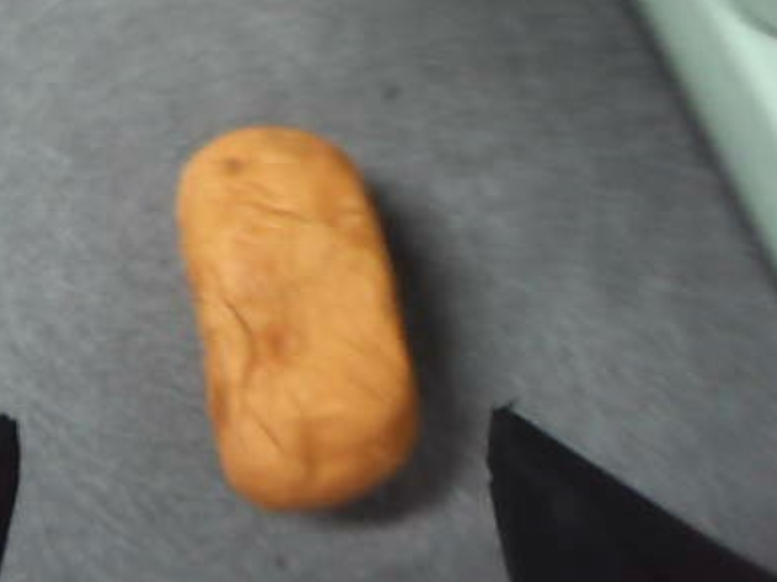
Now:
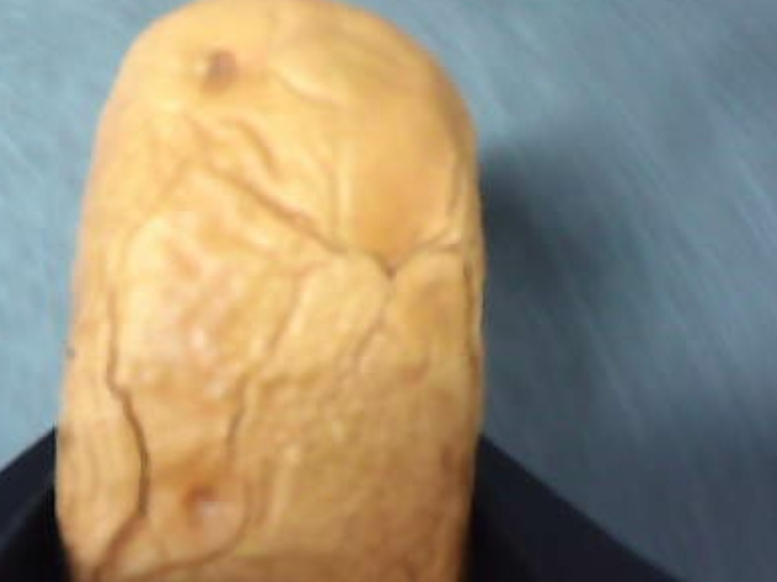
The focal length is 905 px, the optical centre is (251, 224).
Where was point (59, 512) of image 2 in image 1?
on the gripper
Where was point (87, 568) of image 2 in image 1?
moved
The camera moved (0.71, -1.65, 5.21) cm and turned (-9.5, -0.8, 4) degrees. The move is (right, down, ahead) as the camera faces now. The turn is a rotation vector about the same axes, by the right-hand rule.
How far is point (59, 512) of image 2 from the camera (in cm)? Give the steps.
Same point in image 1: it moves with the camera, so can't triangulate
Depth ≈ 9.2 cm
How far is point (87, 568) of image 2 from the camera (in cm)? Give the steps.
Same point in image 1: it moved, so can't triangulate
Depth ≈ 8.6 cm
